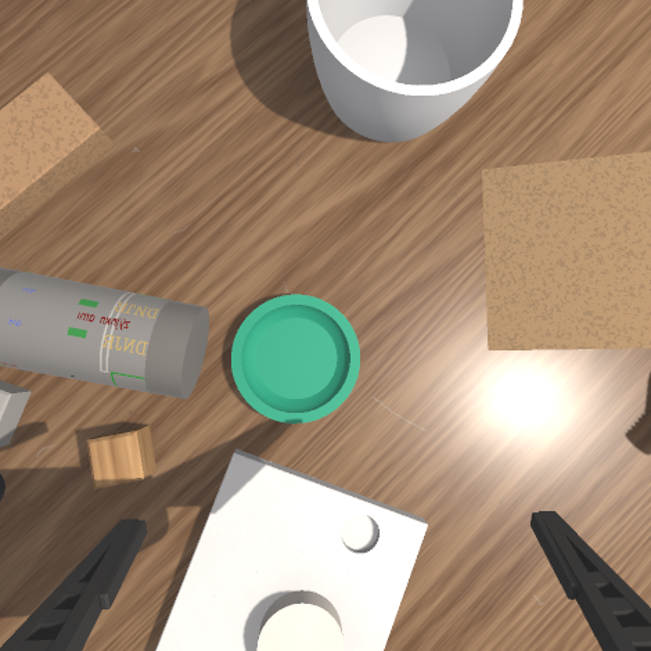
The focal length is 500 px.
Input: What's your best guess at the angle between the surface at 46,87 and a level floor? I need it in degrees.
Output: 0 degrees
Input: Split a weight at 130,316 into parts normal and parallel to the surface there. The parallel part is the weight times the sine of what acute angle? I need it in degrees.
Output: 30 degrees
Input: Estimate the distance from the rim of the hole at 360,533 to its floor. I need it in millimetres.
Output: 5 millimeters
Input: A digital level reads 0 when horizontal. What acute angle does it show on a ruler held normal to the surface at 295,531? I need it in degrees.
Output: 90 degrees
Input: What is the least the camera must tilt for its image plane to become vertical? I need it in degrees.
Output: 86 degrees
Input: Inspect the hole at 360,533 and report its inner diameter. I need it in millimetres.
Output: 18 millimeters
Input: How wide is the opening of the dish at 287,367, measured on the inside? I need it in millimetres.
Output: 52 millimeters
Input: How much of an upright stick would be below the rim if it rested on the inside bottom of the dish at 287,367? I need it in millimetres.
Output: 7 millimeters
